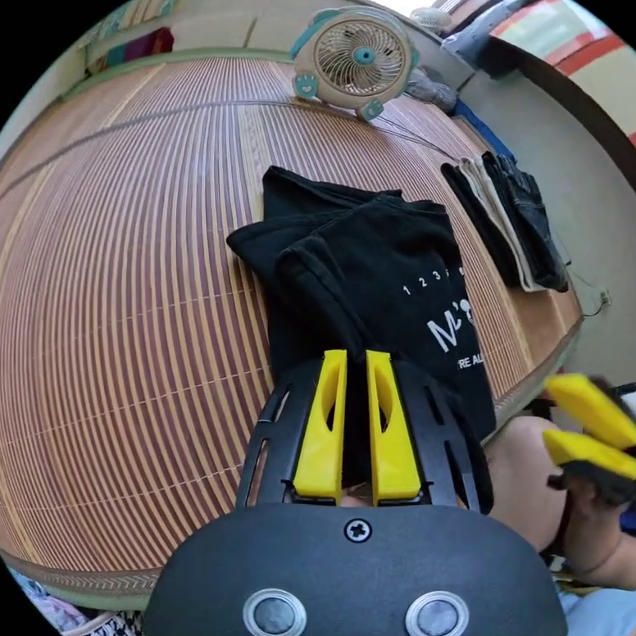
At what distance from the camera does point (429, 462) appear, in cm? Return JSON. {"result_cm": 5.7}
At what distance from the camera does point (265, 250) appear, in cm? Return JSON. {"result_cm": 20.8}
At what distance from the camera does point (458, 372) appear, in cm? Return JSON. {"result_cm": 23.1}
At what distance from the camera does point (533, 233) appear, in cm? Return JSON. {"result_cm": 30.9}
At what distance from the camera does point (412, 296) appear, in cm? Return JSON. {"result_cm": 23.7}
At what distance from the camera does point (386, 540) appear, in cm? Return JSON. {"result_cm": 3.5}
